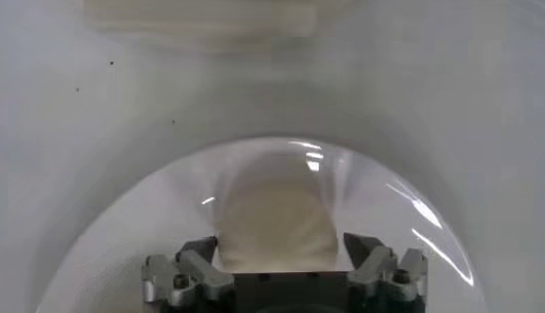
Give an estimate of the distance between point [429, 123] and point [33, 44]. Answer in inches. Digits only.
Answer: 12.1
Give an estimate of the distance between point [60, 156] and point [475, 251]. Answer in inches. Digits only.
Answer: 13.0
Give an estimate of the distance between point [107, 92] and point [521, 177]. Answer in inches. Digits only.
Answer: 13.5
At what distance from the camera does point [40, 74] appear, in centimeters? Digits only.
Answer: 24.0
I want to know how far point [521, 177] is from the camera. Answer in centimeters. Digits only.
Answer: 28.6
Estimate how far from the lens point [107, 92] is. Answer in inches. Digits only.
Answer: 9.7
